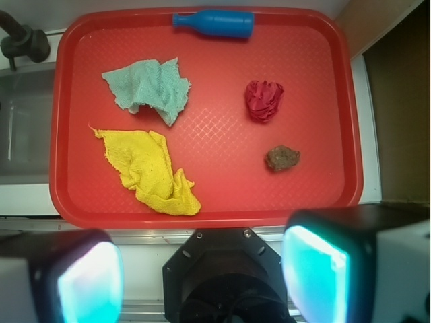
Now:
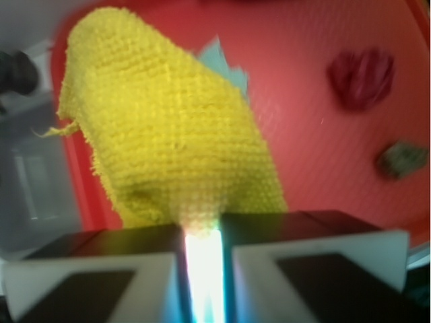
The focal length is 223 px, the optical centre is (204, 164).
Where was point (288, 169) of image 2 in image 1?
[205, 151]
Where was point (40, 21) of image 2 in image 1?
[61, 14]
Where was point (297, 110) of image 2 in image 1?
[219, 114]
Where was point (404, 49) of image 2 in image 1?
[303, 88]
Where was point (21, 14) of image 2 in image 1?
[49, 5]
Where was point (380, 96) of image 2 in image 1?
[269, 112]
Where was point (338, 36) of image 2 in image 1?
[257, 72]
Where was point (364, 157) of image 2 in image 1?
[258, 154]
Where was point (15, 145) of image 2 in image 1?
[15, 96]
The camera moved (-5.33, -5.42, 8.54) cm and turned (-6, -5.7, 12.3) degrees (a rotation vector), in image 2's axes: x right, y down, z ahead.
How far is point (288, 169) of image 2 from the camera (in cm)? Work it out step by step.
Same point in image 1: (205, 151)
Lens distortion: small
Without the rotation = (205, 151) rotated by (6, 5.7, -12.3) degrees = (222, 125)
Shift in x = 222 - 288 = -66 px
Pixels from centre = 222 - 204 = 18 px
Depth = (focal length * move right - pixels from centre * move ahead) / shift = (223 * (-5.33) - 18 * 8.54) / (-66) = (-1188.59 - 153.72) / (-66) = -1342.31 / (-66) = 20.3 cm
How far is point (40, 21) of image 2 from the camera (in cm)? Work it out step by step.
Same point in image 1: (61, 14)
Lens distortion: too large to triangulate
Depth: about 20.4 cm
